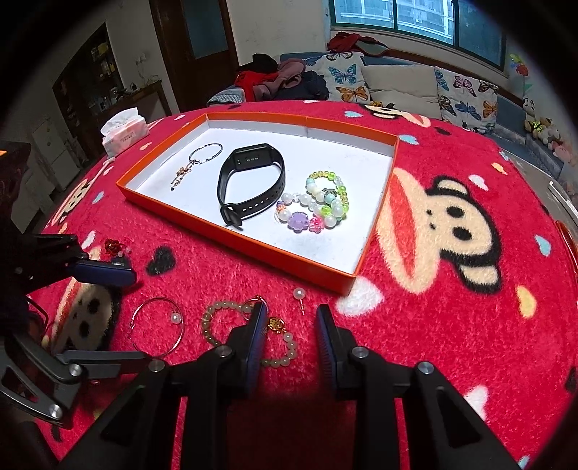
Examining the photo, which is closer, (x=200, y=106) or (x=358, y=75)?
(x=358, y=75)

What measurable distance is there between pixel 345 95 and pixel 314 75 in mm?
251

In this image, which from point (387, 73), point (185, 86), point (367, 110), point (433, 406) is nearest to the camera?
point (433, 406)

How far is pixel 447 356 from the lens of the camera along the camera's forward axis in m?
0.103

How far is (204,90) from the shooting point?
74.22 inches

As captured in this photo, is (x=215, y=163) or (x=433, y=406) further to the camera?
(x=215, y=163)

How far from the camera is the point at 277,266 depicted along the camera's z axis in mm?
153

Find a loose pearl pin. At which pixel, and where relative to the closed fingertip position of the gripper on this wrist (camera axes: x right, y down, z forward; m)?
[300, 294], offset (0.006, -0.007, 0.016)

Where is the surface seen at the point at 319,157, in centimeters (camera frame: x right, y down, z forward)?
(3.3, -10.5, 23.5)

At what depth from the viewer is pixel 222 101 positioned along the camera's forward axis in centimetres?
107.0

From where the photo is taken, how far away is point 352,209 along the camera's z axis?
0.185 m

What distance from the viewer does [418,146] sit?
0.243 meters

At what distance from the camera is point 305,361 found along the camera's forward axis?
0.394 ft

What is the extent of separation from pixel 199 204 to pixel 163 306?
10.9 cm

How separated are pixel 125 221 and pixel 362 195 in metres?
0.269

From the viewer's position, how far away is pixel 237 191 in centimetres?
21.3

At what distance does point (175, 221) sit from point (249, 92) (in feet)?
4.413

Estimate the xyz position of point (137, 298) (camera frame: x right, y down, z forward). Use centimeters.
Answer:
(-12.7, 4.1, 15.1)
